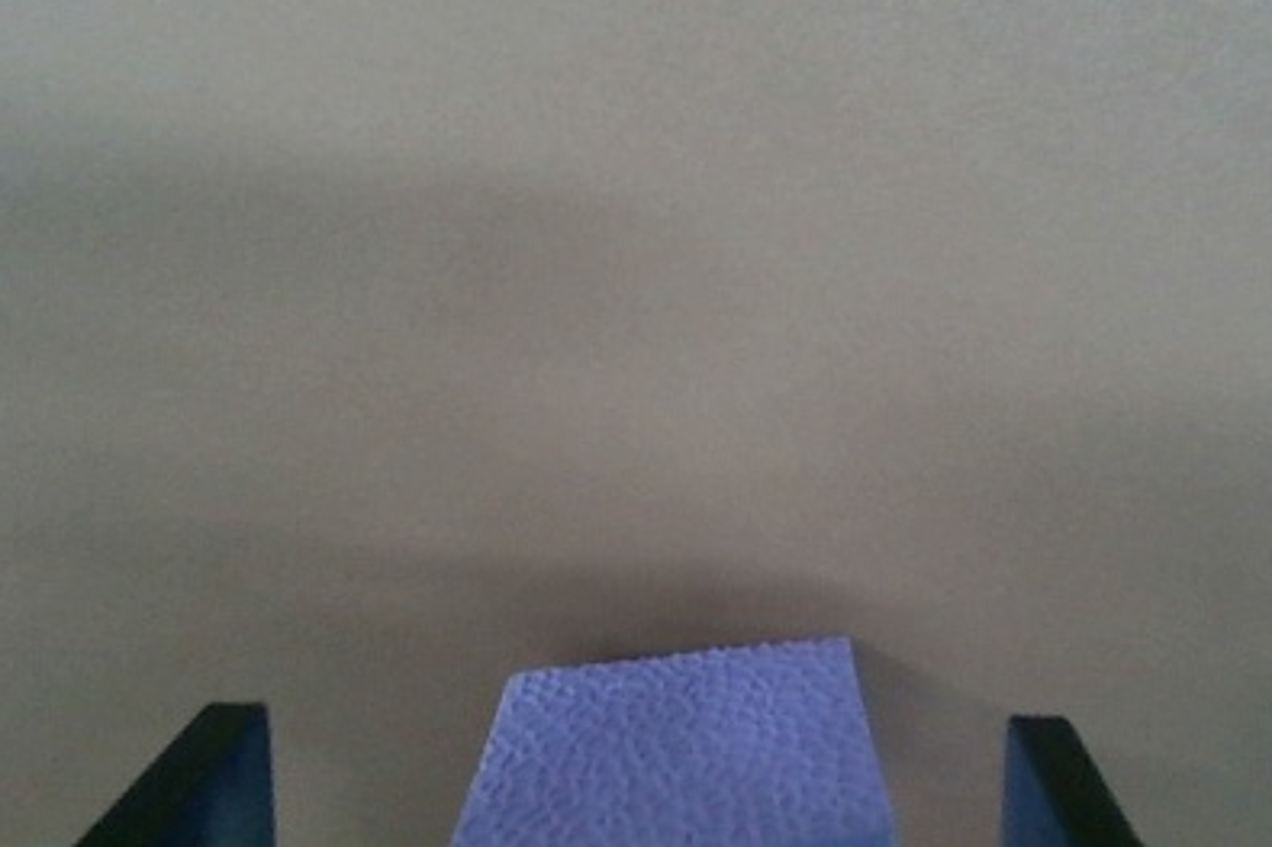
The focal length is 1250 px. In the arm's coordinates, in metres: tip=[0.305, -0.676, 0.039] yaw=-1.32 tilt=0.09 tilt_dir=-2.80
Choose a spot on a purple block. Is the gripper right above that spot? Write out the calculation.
Purple block: pixel (681, 832)
Going straight down, the gripper lands at: (640, 775)
Error right in the image ≈ 0.006 m
Error up in the image ≈ -0.001 m
Image right, in the arm's axes = (cos(yaw), sin(yaw)) = (cos(-1.32), sin(-1.32)) = (0.248, -0.969)
Image up, in the arm's axes = (-sin(yaw), cos(yaw)) = (0.969, 0.248)
Move = error right * image right + error up * image up = 0.006 * (0.248, -0.969) + (-0.001) * (0.969, 0.248) = (0.001, -0.006) m
New position = tip + move = (0.305, -0.676) + (0.001, -0.006) = (0.306, -0.682) m
Distance to move = sqrt(0.001^2 + (-0.006)^2) = 0.006 m
Lined up (within 0.02 m)? 0.006 < 0.02, so yes
